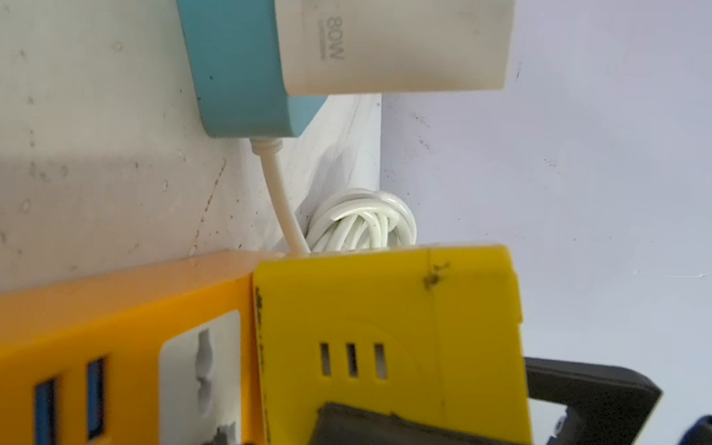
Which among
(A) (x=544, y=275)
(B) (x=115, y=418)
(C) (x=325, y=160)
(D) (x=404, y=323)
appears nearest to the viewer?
(B) (x=115, y=418)

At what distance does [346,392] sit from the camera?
108 millimetres

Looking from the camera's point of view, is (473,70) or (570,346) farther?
(570,346)

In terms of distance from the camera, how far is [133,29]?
10.3 centimetres

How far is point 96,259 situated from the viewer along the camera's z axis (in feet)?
0.324

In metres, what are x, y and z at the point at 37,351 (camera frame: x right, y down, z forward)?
(-0.042, 0.017, 0.052)

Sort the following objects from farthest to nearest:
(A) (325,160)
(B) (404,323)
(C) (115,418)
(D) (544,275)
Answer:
(D) (544,275) → (A) (325,160) → (B) (404,323) → (C) (115,418)

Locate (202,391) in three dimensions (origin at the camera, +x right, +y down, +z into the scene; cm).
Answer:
(-3.3, 3.4, 9.2)

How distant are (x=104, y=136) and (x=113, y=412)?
6.1cm

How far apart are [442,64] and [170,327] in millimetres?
86

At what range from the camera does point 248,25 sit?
123mm

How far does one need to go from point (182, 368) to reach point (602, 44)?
482 mm

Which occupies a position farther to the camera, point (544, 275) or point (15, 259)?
point (544, 275)

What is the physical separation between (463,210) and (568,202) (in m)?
0.094

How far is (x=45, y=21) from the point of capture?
0.077m

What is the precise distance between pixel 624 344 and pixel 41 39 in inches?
23.82

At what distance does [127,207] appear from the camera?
108 millimetres

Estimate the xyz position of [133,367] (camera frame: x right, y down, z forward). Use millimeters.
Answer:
(-38, 23, 71)

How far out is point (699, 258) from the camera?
0.515m

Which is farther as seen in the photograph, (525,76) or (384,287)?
(525,76)

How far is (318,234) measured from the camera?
0.259 metres

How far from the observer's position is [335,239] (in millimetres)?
260

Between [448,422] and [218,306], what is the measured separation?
54mm
